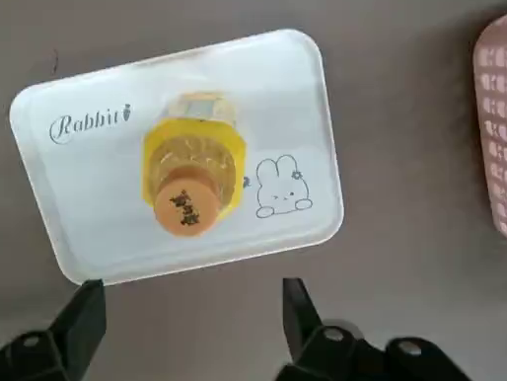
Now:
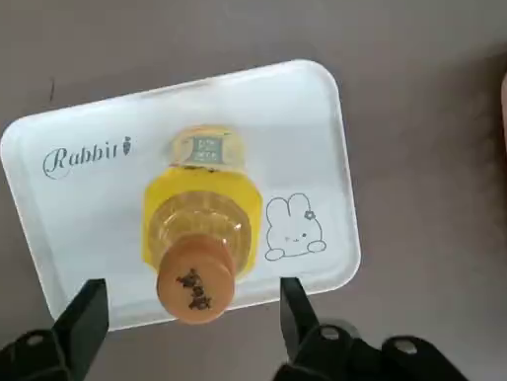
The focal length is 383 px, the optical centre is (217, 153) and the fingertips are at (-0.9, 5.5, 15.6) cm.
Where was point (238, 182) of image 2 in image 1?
[225, 129]
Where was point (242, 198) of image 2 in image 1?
[228, 142]
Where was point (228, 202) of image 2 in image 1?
[216, 145]
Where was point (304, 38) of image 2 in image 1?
[289, 9]
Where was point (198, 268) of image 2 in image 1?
[188, 190]
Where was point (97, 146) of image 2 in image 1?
[99, 113]
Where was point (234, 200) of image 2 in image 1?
[221, 143]
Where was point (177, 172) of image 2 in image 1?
[171, 122]
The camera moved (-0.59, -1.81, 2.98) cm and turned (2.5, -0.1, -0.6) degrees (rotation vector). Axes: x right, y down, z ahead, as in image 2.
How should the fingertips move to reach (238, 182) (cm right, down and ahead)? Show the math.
In image 1: (225, 129)
Lens distortion: small
Without the rotation = (225, 129) rotated by (-2.5, 0.1, 0.6) degrees = (226, 146)
Parallax in y = 146 - 182 = -36 px
Pixels from centre = 146 - 153 = -7 px
Depth = (focal length × move down - pixels from centre × move ahead) / parallax = (383 × (-1.81) - (-7) × 2.98) / (-36) = (-693.23 - (-20.86)) / (-36) = -672.37 / (-36) = 18.7 cm
Right of the camera = (x - centre x) × depth / focal length = (238 - 217) × 18.7 / 383 = 1.0 cm
Down from the camera = (y - centre y) × depth / focal length = (182 - 153) × 18.7 / 383 = 1.4 cm
From the fingertips = (right, down, depth) - fingertips = (1.0, 1.4, 18.7) - (-0.9, 5.5, 15.6) = (1.9, -4.1, 3.1) cm
Between the fingers? no
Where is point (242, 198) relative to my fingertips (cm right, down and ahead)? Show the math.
In image 1: (228, 142)
Lens distortion: small
Without the rotation = (228, 142) rotated by (-2.5, 0.1, 0.6) degrees = (229, 159)
Parallax in y = 159 - 198 = -39 px
Pixels from centre = 159 - 153 = 6 px
Depth = (focal length × move down - pixels from centre × move ahead) / parallax = (383 × (-1.81) - 6 × 2.98) / (-39) = (-693.23 - 17.88) / (-39) = -711.11 / (-39) = 18.2 cm
Right of the camera = (x - centre x) × depth / focal length = (242 - 217) × 18.2 / 383 = 1.2 cm
Down from the camera = (y - centre y) × depth / focal length = (198 - 153) × 18.2 / 383 = 2.1 cm
From the fingertips = (right, down, depth) - fingertips = (1.2, 2.1, 18.2) - (-0.9, 5.5, 15.6) = (2.1, -3.4, 2.6) cm
Between the fingers? no
